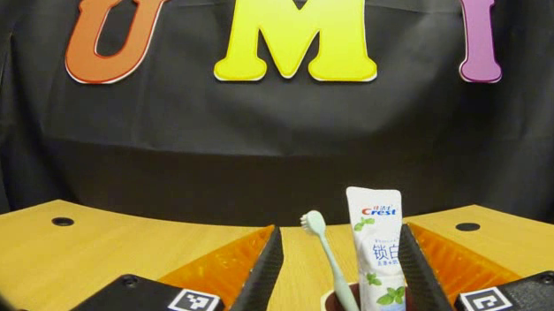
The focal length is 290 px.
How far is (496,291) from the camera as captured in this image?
0.178ft

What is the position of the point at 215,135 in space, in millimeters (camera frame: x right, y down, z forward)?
(-125, -42, 559)

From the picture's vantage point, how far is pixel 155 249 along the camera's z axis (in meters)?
0.434

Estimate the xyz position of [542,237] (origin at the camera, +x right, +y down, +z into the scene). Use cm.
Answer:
(41.6, 18.3, 29.7)

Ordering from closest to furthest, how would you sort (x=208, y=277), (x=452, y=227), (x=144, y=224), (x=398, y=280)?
(x=208, y=277) < (x=398, y=280) < (x=452, y=227) < (x=144, y=224)

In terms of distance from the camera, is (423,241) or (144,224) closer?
(423,241)

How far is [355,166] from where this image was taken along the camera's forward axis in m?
0.572

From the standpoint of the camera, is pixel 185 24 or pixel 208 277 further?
pixel 185 24

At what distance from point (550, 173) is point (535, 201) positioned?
0.380 ft

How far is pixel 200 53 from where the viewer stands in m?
0.561

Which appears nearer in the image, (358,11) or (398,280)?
(398,280)

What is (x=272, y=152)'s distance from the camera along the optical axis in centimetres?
56.2

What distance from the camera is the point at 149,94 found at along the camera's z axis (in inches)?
21.80

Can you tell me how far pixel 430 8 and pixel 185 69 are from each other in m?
0.622

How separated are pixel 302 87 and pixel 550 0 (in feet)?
2.956

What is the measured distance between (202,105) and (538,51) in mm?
939

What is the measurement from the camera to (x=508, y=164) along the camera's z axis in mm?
557

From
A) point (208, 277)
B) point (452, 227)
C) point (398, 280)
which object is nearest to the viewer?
point (208, 277)

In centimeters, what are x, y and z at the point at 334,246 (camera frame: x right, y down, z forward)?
(9.1, 18.2, 46.6)

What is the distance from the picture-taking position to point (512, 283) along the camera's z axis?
5.4cm

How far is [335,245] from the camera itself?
18.48 inches

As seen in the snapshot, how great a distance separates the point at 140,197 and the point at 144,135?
148mm

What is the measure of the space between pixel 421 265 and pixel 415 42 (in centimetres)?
64.6
